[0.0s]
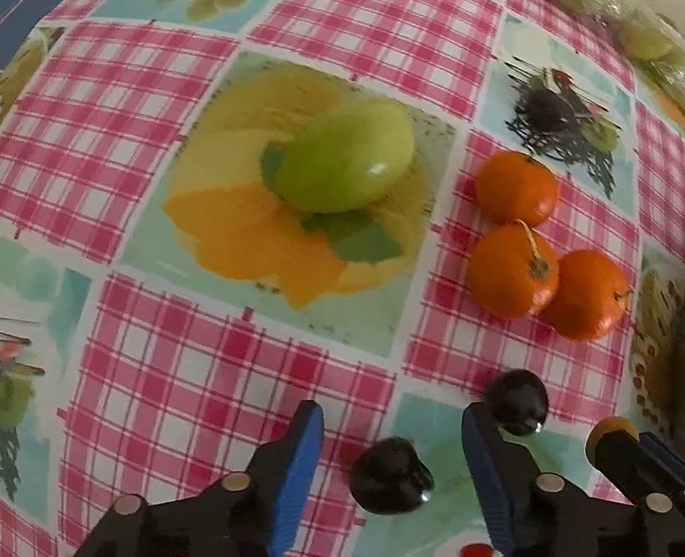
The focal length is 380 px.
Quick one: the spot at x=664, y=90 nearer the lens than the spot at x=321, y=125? no
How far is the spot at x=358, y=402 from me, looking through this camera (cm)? 13.4 centimetres
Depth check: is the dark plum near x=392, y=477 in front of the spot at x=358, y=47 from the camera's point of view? yes
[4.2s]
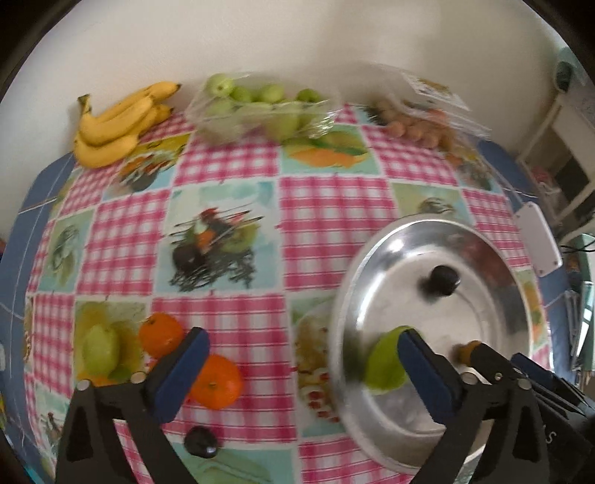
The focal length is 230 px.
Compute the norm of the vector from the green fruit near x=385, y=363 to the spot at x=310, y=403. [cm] 6.3 centimetres
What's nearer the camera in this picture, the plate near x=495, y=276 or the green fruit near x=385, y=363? the green fruit
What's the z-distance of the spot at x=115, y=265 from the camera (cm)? 17.9 centimetres
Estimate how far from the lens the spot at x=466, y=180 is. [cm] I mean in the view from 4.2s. 25.5 centimetres
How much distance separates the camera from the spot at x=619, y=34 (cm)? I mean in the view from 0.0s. 20.3 centimetres
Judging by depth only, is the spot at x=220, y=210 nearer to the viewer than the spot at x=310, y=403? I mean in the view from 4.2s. no
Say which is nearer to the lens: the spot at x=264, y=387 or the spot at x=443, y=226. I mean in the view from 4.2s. the spot at x=264, y=387
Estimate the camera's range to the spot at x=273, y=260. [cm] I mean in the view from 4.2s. 19.2 centimetres
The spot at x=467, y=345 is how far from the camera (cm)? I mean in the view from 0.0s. 14.4 centimetres
